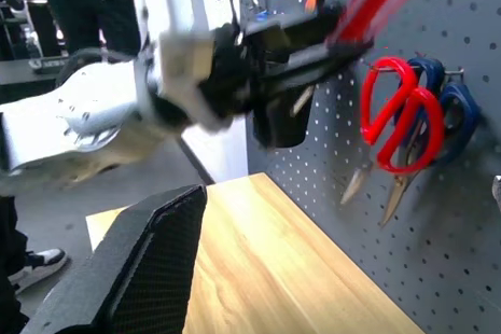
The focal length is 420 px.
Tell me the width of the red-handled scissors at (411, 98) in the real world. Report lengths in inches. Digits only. 2.6
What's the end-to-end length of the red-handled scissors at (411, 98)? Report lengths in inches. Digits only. 3.6
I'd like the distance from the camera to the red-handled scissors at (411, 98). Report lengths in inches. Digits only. 12.4
